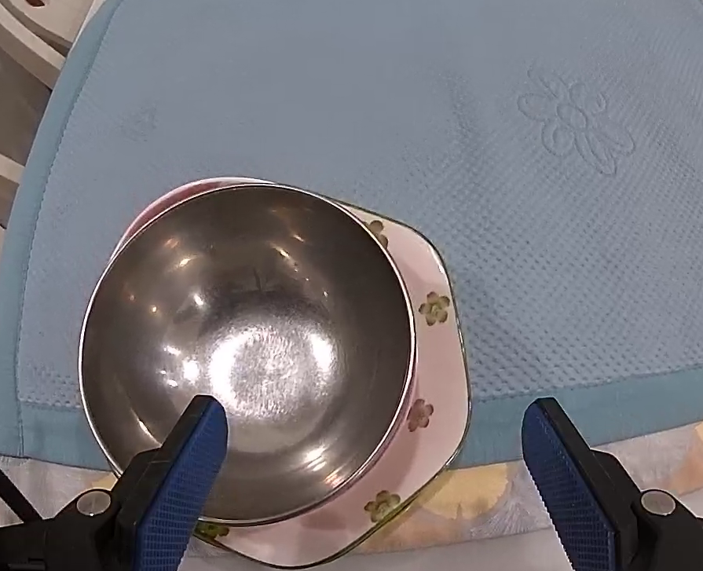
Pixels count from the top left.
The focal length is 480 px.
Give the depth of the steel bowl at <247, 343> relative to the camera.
about 173 mm

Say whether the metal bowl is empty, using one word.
Yes

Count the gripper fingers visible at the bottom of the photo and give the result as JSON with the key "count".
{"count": 2}

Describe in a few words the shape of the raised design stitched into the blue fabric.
A flower with petals

